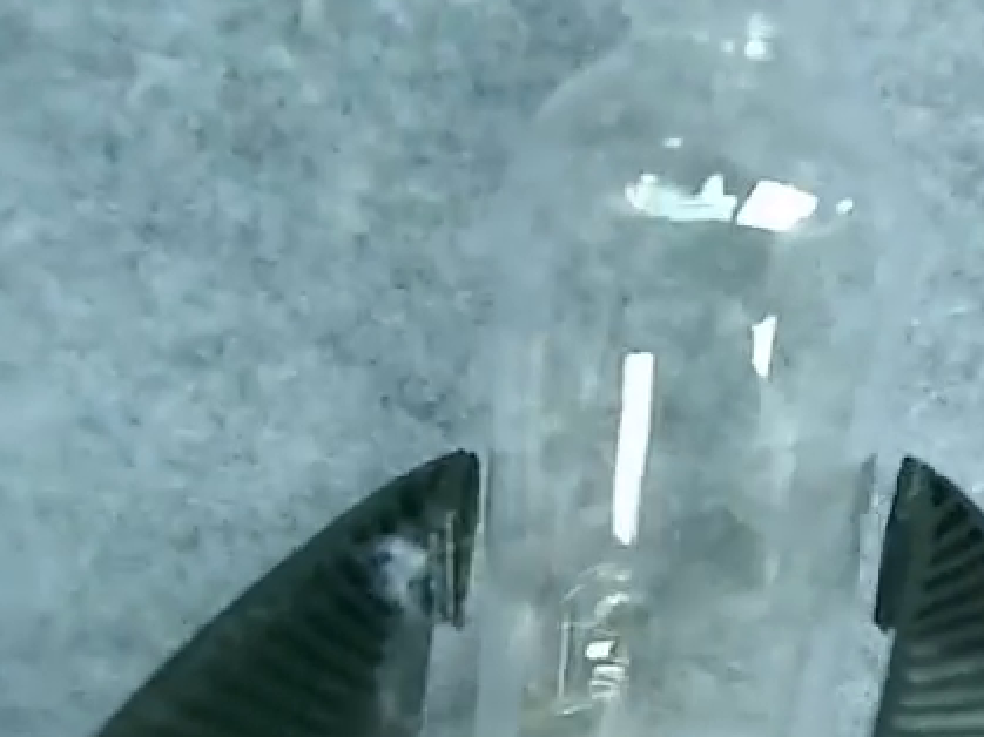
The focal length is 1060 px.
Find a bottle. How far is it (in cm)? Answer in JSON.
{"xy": [696, 212], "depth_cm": 12.7}
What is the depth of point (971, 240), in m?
0.13
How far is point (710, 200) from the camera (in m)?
0.13
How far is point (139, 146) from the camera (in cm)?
12.4
